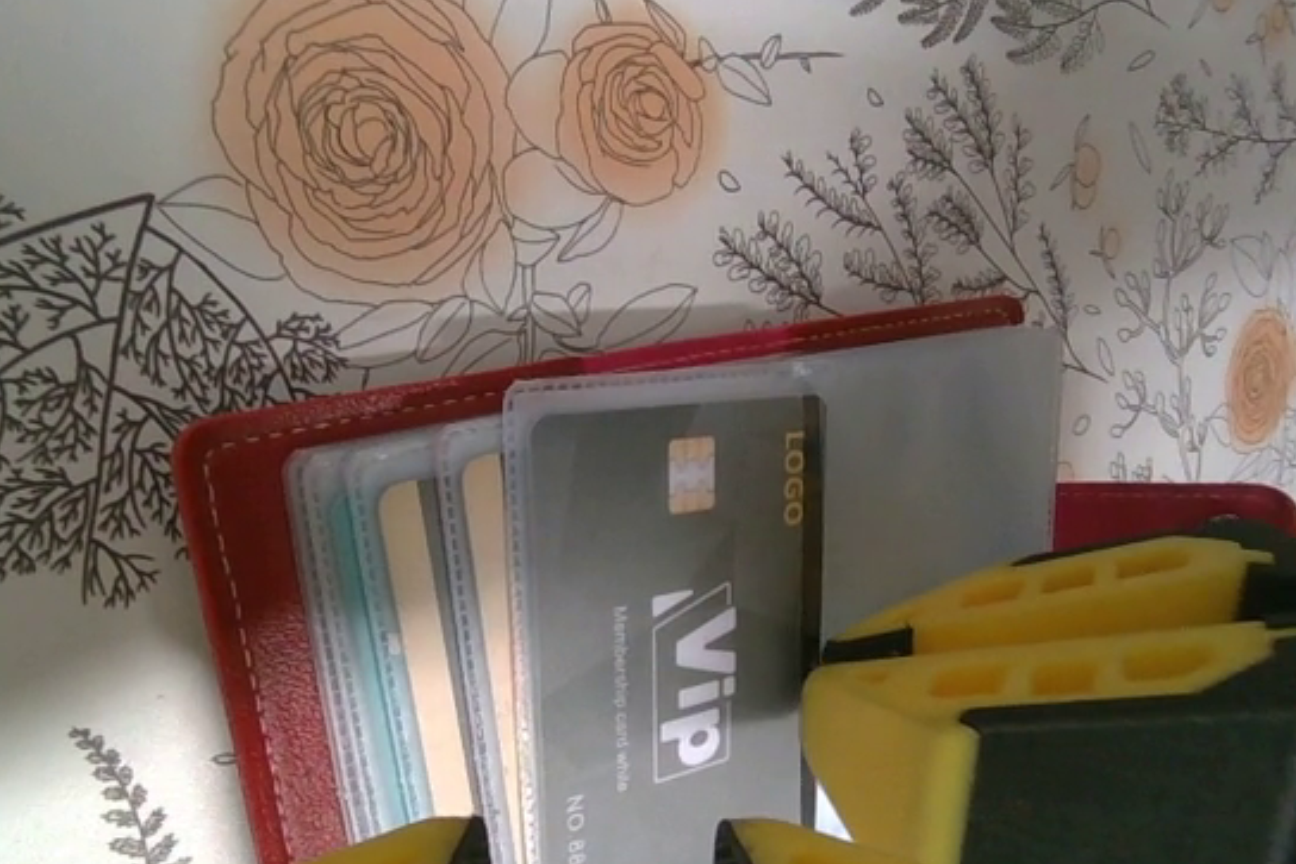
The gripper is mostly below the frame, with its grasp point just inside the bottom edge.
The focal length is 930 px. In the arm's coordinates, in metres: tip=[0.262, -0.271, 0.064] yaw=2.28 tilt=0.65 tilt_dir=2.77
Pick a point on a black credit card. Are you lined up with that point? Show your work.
Black credit card: at (670, 531)
Where the gripper would land if lowered vertically: (442, 737)
Offset right in the image ≈ 0.036 m
Offset up in the image ≈ 0.025 m
Image right, in the arm's axes = (cos(yaw), sin(yaw)) = (cos(2.28), sin(2.28)) = (-0.651, 0.759)
Image up, in the arm's axes = (-sin(yaw), cos(yaw)) = (-0.759, -0.651)
Move = offset right × image right + offset up × image up = 0.036 × (-0.651, 0.759) + 0.025 × (-0.759, -0.651) = (-0.042, 0.011) m
Target = tip + move = (0.262, -0.271) + (-0.042, 0.011) = (0.220, -0.260) m
Length of the move = √((-0.042)² + 0.011²) = 0.043 m
Lined up (within 0.02 m)? 0.043 ≥ 0.02, so no
